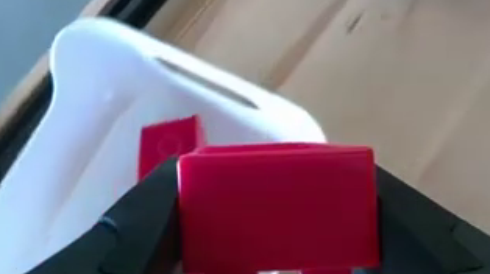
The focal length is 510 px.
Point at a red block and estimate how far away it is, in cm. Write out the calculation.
Location: (276, 200)
Opposite edges: (181, 222), (376, 213)
Size in pixels = √((376 - 181)² + (222 - 213)²) = 195 px
Actual size ≈ 3.1 cm
Depth = focal length × actual size / size in pixels = 510 × 3.1 / 195 = 8.1 cm
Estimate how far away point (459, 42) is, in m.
0.277
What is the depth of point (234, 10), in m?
0.313
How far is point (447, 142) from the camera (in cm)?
26.2
